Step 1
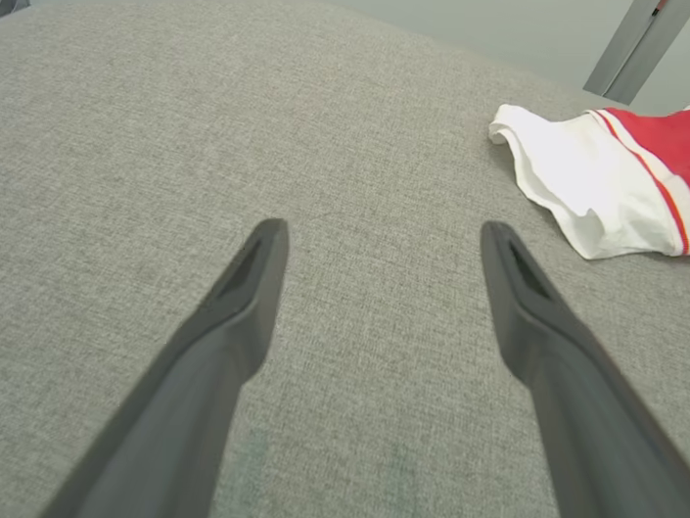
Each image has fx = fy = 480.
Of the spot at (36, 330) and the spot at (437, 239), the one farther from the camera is the spot at (437, 239).
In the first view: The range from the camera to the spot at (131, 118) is 239 millimeters.
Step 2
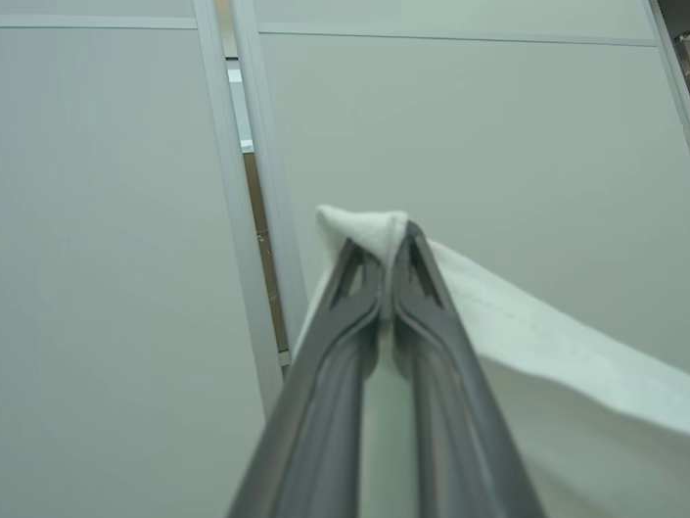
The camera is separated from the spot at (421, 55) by 773 millimeters.
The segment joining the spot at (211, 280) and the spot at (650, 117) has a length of 926 millimeters.
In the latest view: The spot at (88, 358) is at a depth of 589 millimeters.
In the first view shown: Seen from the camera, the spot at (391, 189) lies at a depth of 236 millimeters.
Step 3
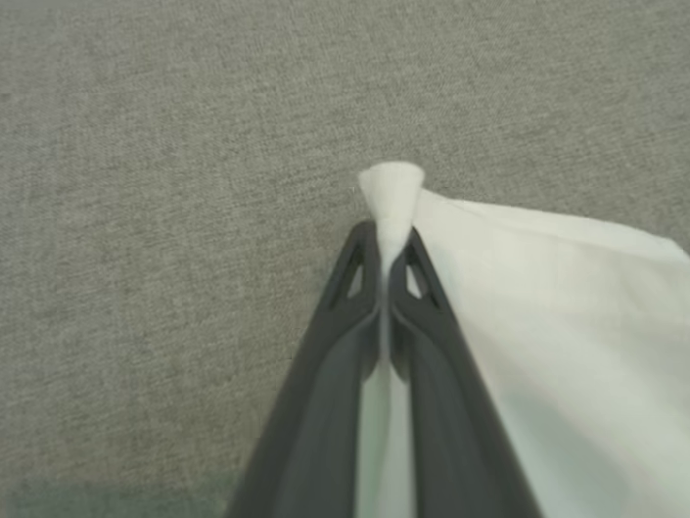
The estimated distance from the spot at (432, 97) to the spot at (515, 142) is 29 millimeters.
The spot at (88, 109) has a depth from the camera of 140 millimeters.
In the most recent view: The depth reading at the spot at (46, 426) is 120 millimeters.
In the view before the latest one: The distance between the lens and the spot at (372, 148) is 733 millimeters.
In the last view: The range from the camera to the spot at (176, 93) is 142 millimeters.
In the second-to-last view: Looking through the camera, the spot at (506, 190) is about 808 millimeters away.
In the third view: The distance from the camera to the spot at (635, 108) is 142 millimeters.
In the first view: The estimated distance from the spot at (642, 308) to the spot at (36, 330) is 247 millimeters.
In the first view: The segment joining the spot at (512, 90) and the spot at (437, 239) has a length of 192 millimeters.
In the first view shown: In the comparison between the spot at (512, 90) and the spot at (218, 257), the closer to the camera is the spot at (218, 257).
